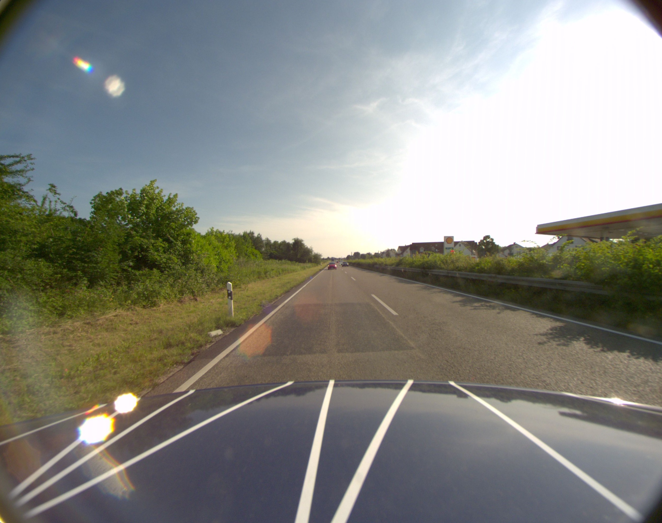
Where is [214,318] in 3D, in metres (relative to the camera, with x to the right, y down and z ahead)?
(-3.67, 1.71, 7.27)

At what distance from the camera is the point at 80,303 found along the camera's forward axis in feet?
23.9

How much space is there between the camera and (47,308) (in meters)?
5.83

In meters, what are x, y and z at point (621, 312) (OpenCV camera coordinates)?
(6.47, 1.08, 5.21)

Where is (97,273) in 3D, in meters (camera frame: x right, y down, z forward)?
(-8.47, 0.35, 8.39)

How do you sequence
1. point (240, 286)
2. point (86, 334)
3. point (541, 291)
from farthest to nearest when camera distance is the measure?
1. point (240, 286)
2. point (541, 291)
3. point (86, 334)

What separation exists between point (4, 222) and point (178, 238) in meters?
8.26

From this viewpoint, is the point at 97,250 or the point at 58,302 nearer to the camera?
the point at 58,302

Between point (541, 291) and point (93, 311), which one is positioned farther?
point (541, 291)

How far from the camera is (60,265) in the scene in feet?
30.9

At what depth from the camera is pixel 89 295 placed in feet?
26.4

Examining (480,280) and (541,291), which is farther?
(480,280)

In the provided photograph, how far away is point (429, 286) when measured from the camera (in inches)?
522

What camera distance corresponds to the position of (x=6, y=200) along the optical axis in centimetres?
702

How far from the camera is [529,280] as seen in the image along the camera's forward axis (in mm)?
7738

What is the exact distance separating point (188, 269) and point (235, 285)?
13.3ft

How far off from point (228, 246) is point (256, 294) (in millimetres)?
18237

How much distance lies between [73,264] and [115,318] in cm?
292

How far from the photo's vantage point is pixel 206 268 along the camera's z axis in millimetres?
13647

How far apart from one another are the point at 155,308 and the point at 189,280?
3.00m

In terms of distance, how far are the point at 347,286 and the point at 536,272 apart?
29.8 ft

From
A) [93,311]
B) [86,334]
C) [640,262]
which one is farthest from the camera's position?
[93,311]

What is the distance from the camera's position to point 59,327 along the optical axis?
238 inches
